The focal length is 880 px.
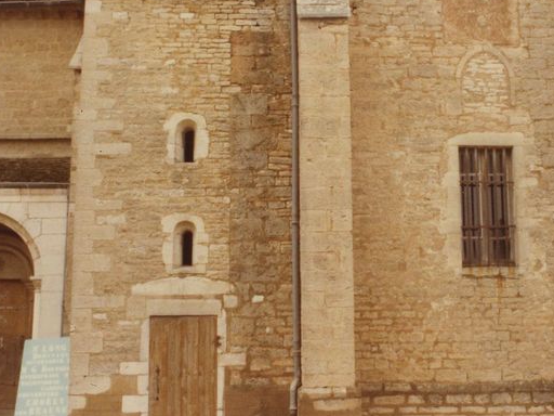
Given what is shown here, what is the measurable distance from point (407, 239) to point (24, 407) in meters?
5.51

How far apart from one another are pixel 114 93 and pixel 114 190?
1.33m

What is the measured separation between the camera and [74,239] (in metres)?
11.8

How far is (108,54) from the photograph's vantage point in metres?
12.2

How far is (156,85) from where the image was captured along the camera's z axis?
39.9ft

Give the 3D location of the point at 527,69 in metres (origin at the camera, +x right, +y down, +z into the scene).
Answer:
(3.47, -1.91, 11.86)

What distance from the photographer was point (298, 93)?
37.5 feet

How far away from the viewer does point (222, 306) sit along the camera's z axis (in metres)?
11.7

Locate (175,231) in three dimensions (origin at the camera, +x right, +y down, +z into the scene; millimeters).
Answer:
(-1335, 302, 11863)

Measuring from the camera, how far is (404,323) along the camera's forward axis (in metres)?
11.4

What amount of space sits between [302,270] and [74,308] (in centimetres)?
313

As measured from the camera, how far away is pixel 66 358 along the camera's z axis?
40.4 feet

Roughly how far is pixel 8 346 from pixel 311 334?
6.13 metres

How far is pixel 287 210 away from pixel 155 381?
278 cm

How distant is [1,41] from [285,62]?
214 inches

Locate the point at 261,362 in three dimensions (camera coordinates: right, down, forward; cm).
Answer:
(-19, 199, 1157)

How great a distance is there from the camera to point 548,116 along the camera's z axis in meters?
11.8

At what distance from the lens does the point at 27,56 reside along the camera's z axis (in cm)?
1481
